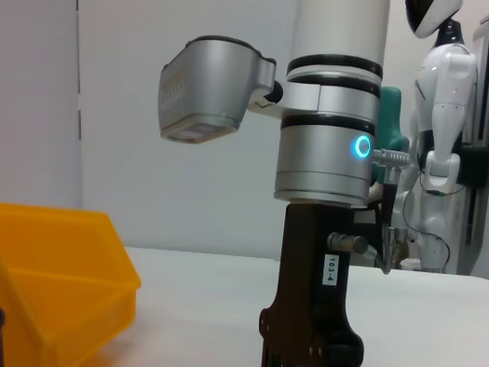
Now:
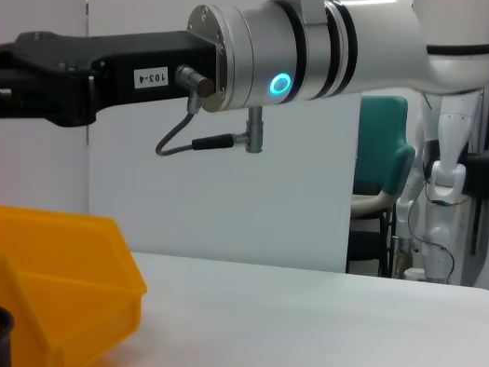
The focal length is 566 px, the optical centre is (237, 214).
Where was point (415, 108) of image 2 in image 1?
[409, 99]
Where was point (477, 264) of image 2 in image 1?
[472, 253]
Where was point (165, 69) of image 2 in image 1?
moved
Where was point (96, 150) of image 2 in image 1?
[88, 145]
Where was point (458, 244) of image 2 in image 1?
[454, 234]
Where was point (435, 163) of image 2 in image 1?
[429, 153]
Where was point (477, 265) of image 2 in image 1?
[472, 255]
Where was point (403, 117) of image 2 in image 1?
[397, 108]
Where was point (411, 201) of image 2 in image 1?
[406, 192]
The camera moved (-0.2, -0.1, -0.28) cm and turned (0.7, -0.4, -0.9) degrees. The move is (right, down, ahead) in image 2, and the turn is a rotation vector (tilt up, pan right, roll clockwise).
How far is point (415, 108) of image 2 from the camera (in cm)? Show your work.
Match in image 1: (409, 99)
Lens distortion: small
Without the rotation = (409, 99) rotated by (-0.7, 0.4, 0.9) degrees = (415, 109)
Parallax in y = 109 − 108 = 1 px, too small to triangulate
Depth ≈ 222.5 cm
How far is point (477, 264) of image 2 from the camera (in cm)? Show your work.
Match in image 1: (472, 253)
Lens distortion: small
Without the rotation = (472, 253) rotated by (-0.7, 0.4, 0.9) degrees = (476, 264)
Parallax in x = 476 − 477 = -1 px, too small to triangulate
Depth ≈ 189.9 cm
